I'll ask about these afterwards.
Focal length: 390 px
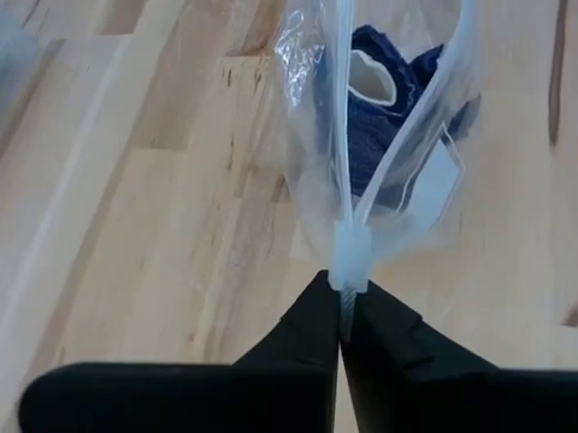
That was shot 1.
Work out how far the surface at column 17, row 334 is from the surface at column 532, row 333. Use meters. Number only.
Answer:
0.294
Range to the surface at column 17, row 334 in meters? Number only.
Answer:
0.244
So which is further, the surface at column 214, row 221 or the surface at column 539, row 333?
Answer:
surface at column 214, row 221
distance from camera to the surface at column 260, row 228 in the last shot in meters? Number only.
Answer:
0.233
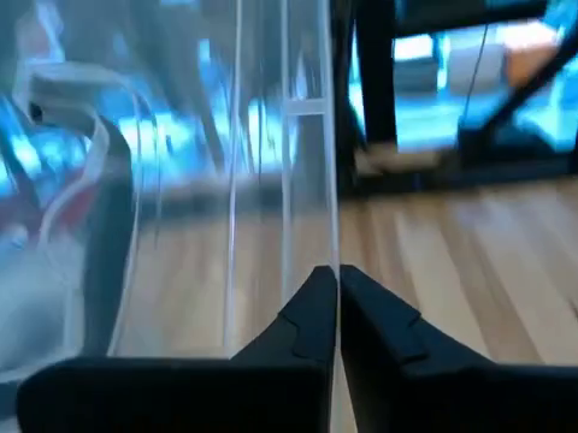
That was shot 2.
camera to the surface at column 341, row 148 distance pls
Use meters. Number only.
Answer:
0.600
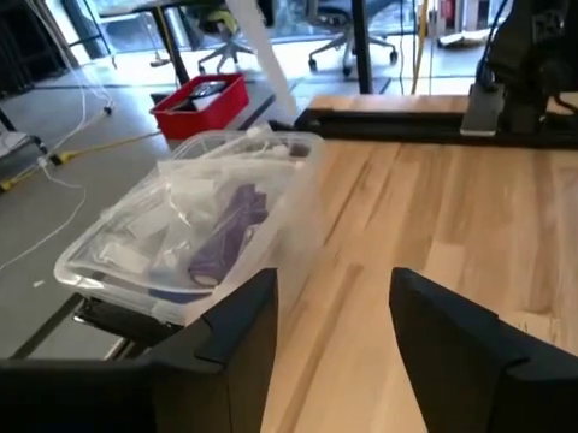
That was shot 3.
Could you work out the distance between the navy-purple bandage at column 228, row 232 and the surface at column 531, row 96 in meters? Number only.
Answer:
0.498
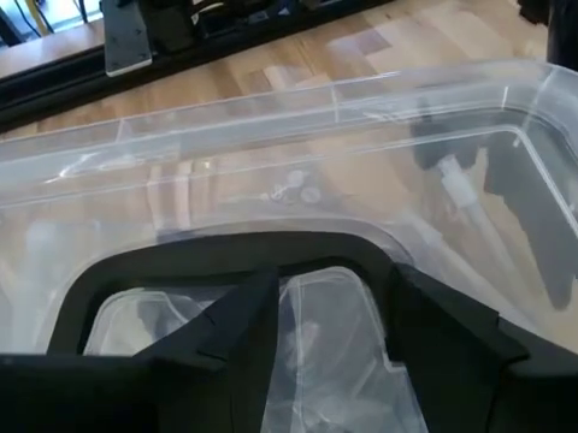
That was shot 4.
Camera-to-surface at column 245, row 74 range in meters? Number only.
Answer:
0.366
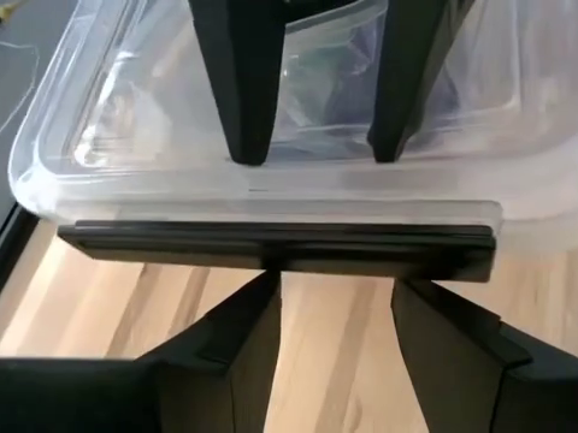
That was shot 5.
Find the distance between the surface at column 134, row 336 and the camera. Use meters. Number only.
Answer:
0.288
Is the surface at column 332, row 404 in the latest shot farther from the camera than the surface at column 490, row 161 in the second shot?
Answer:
No
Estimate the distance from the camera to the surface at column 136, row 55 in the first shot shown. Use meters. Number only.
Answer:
0.318
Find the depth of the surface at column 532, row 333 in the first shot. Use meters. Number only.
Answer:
0.181
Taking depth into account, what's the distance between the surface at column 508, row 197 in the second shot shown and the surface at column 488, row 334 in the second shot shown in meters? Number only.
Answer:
0.250
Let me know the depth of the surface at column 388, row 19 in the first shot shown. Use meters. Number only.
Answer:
0.273
